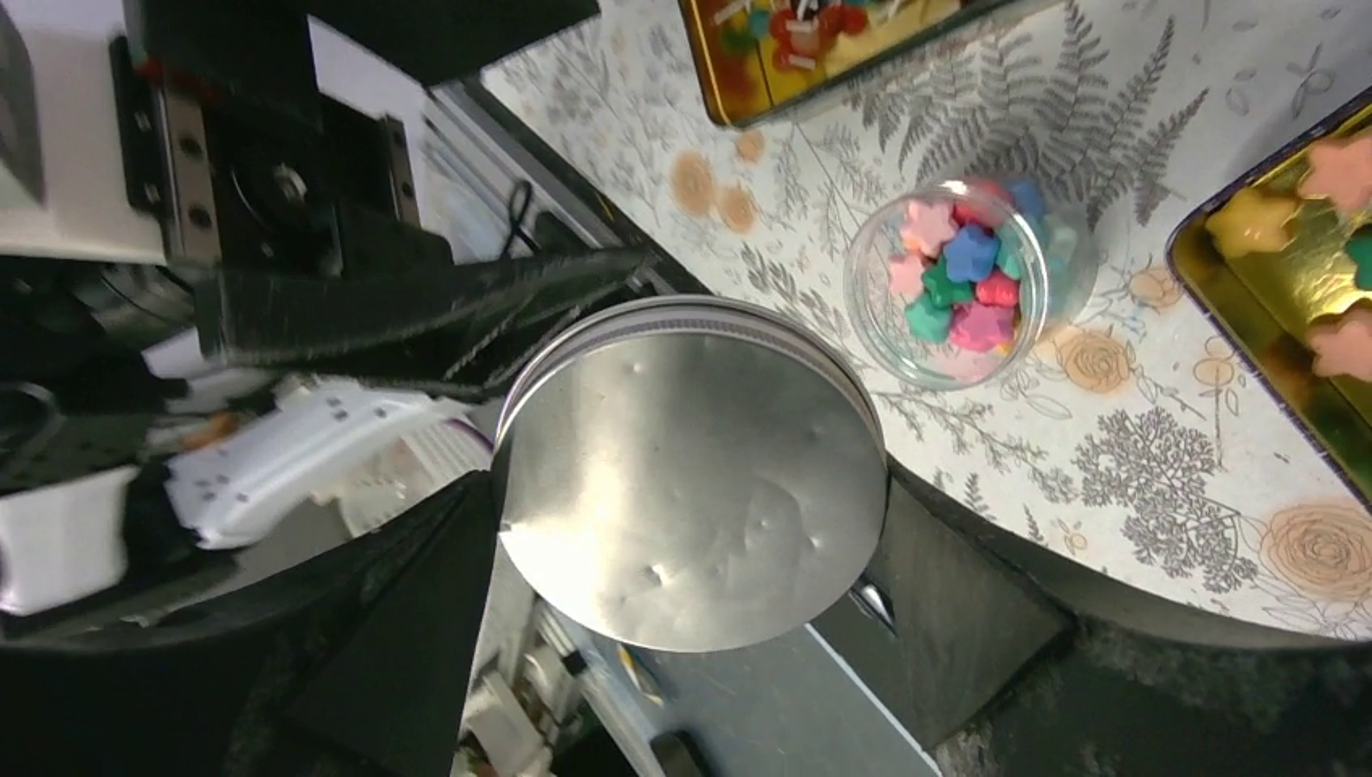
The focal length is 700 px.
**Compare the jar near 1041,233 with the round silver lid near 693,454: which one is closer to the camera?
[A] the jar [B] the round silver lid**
[B] the round silver lid

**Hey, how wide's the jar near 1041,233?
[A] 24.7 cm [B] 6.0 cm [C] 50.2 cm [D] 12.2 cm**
[D] 12.2 cm

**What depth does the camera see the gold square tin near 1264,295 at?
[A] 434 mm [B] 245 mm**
[B] 245 mm

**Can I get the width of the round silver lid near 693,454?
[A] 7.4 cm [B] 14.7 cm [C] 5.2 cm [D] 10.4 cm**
[A] 7.4 cm

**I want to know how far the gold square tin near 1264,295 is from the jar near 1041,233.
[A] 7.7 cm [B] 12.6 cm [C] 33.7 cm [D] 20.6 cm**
[A] 7.7 cm

